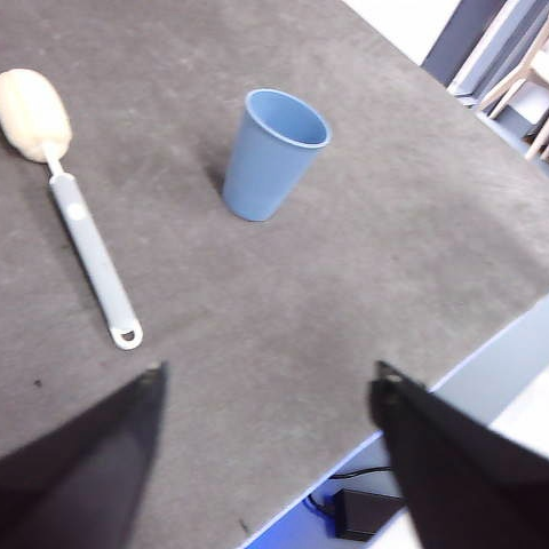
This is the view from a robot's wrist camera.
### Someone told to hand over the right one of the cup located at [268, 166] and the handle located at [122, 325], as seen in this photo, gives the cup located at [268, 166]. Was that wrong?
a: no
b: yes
a

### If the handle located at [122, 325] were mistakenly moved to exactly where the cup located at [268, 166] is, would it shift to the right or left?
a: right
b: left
a

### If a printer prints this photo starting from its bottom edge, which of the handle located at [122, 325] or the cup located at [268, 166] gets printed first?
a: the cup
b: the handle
b

